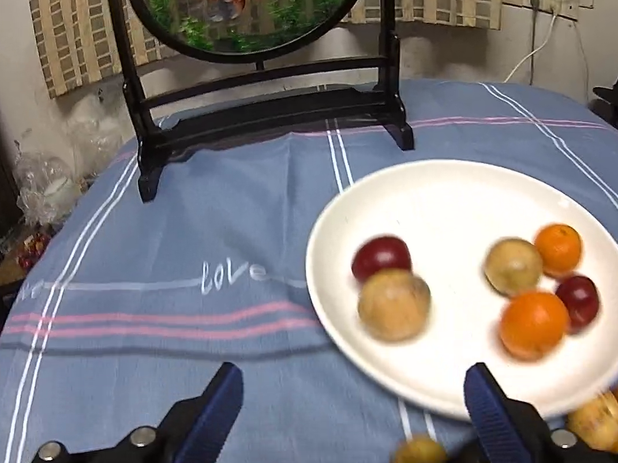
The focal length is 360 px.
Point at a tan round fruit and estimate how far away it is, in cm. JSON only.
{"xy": [395, 298], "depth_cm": 20.5}
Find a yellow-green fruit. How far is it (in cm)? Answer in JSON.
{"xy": [420, 456], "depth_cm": 15.8}
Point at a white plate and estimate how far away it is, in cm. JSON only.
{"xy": [449, 209], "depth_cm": 31.6}
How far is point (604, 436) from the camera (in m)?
0.15
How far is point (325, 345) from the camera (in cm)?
21.9
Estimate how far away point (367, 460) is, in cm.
17.7
